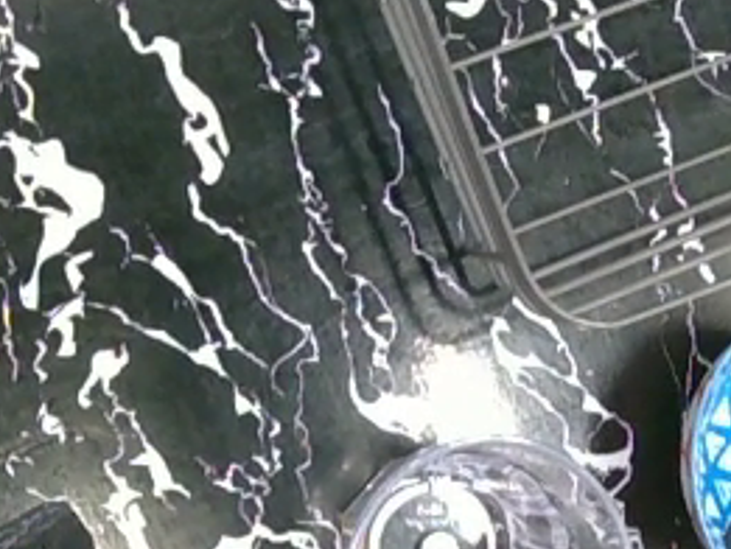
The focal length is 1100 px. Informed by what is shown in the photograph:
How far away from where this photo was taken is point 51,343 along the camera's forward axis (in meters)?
0.37

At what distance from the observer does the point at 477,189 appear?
35.7 centimetres

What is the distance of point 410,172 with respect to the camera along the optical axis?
39.6 centimetres

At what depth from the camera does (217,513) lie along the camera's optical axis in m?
0.37

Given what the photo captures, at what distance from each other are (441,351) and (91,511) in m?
0.13

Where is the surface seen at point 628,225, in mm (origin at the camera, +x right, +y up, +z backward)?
(98, 18, -406)

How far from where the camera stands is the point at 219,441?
0.38 metres

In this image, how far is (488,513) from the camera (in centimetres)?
38.5

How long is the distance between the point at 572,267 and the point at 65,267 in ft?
0.59

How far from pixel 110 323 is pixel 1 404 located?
1.76 inches

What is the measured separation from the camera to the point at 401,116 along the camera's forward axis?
0.40 meters

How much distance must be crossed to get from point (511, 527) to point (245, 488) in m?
0.10

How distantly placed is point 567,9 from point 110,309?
19.8 cm

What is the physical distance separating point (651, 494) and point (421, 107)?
16.4 centimetres

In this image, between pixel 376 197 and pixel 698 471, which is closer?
pixel 698 471

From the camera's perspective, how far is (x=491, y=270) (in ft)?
1.30

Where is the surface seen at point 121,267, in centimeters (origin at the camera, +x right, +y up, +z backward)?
(-8.3, 0.2, -37.9)

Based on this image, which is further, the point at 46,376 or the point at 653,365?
the point at 653,365

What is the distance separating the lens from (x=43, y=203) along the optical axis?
0.38 m

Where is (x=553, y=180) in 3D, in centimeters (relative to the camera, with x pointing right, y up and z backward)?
(6.9, 3.4, -40.3)
